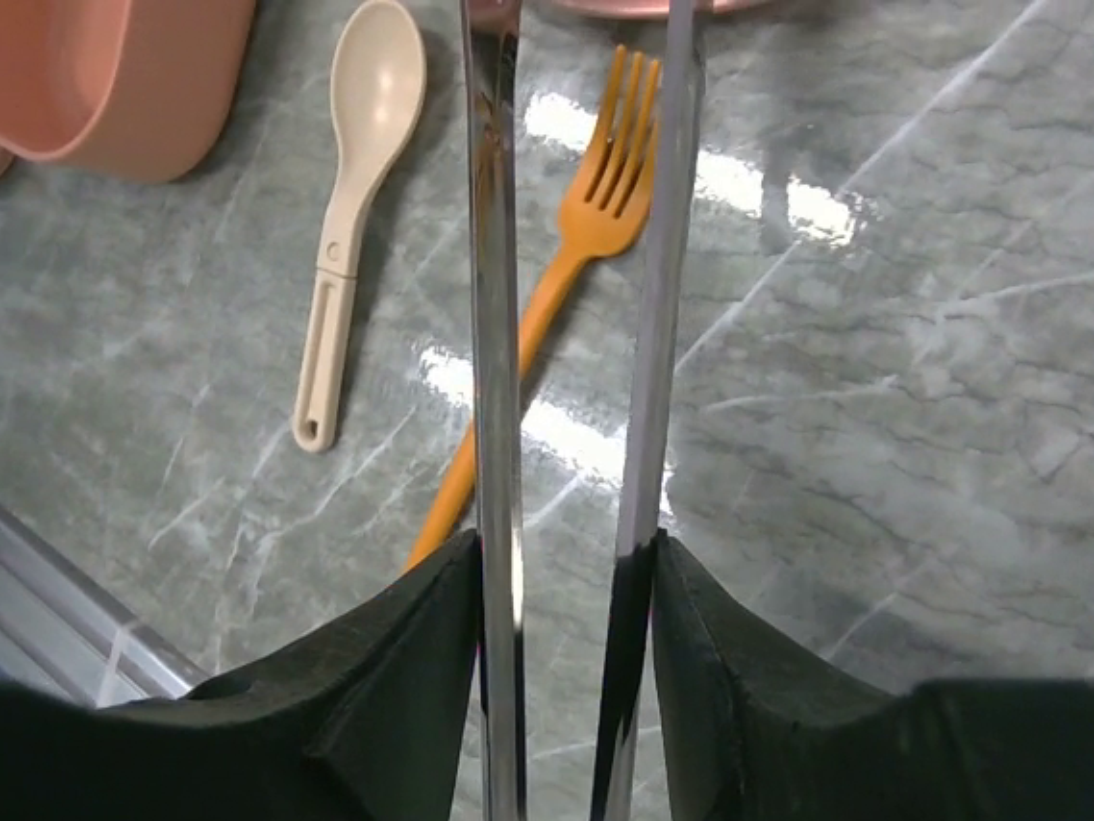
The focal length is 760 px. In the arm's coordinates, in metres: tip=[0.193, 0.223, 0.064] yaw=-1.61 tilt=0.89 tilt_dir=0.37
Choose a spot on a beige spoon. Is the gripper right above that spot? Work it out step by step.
Beige spoon: pixel (377, 81)
Going straight down, the gripper lands at: (666, 510)
Error right in the image ~ -0.083 m
Error up in the image ~ 0.119 m
Image right, in the arm's axes = (cos(yaw), sin(yaw)) = (cos(-1.61), sin(-1.61)) = (-0.039, -0.999)
Image up, in the arm's axes = (-sin(yaw), cos(yaw)) = (0.999, -0.039)
Move = error right * image right + error up * image up = -0.083 * (-0.039, -0.999) + 0.119 * (0.999, -0.039) = (0.122, 0.078) m
New position = tip + move = (0.193, 0.223) + (0.122, 0.078) = (0.315, 0.301) m
Length of the move = sqrt(0.122**2 + 0.078**2) = 0.145 m
Lined up (within 0.02 m)? 0.145 >= 0.02, so no
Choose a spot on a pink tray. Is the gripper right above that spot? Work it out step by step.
Pink tray: pixel (118, 87)
Going straight down, the gripper lands at: (666, 510)
Error right in the image ~ -0.146 m
Error up in the image ~ 0.117 m
Image right, in the arm's axes = (cos(yaw), sin(yaw)) = (cos(-1.61), sin(-1.61)) = (-0.039, -0.999)
Image up, in the arm's axes = (-sin(yaw), cos(yaw)) = (0.999, -0.039)
Move = error right * image right + error up * image up = -0.146 * (-0.039, -0.999) + 0.117 * (0.999, -0.039) = (0.123, 0.141) m
New position = tip + move = (0.193, 0.223) + (0.123, 0.141) = (0.316, 0.364) m
Length of the move = sqrt(0.123**2 + 0.141**2) = 0.187 m
Lined up (within 0.02 m)? 0.187 >= 0.02, so no
